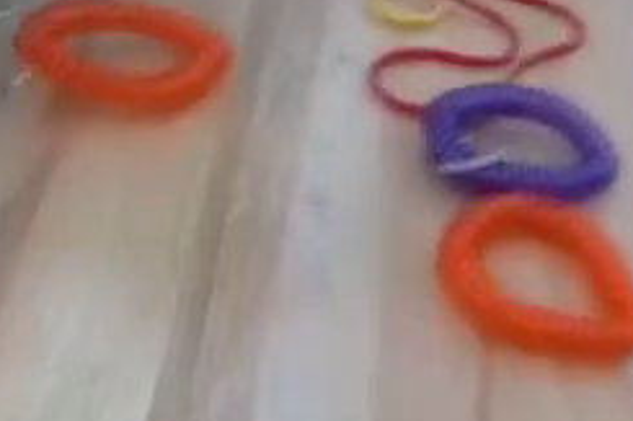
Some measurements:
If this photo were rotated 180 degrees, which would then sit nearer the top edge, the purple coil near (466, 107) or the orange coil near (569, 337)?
The orange coil.
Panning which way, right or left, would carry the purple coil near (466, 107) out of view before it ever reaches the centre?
Left.
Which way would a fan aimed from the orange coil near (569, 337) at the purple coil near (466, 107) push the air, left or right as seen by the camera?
Left.
